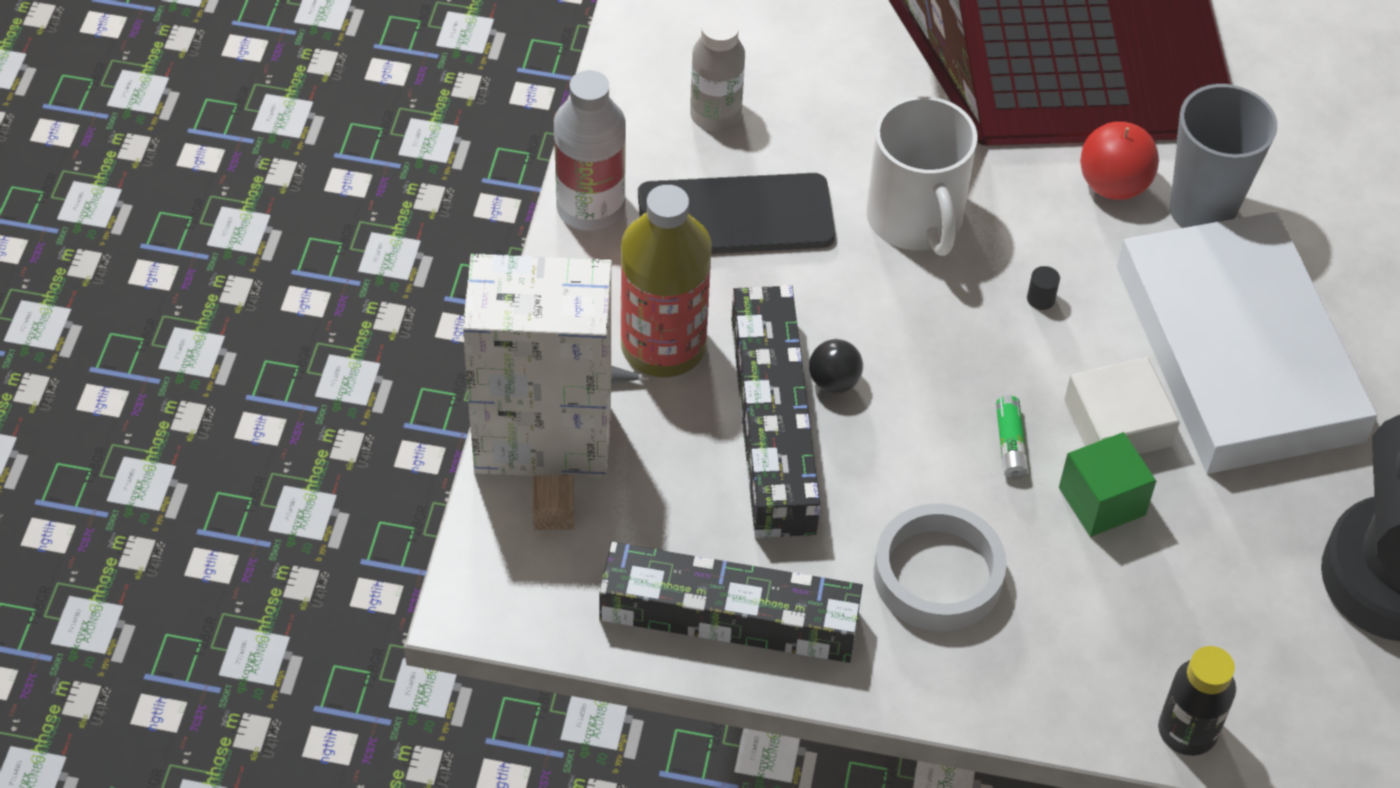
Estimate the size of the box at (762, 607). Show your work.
Real span: about 18.2 cm
Endpoints: (602, 580), (856, 623)
Span in pixels = sqrt((856 - 602)^2 + (623 - 580)^2) = 258 px
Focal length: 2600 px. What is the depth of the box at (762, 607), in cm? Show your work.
Depth = focal length * real span / span in pixels = 2600 * 18.2 / 258 = 183.4 cm
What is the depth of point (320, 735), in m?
2.782
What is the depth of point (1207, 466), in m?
1.950
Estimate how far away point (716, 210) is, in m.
2.079
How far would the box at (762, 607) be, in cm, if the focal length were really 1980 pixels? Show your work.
Depth = focal length * real span / span in pixels = 1980 * 18.2 / 258 = 139.7 cm
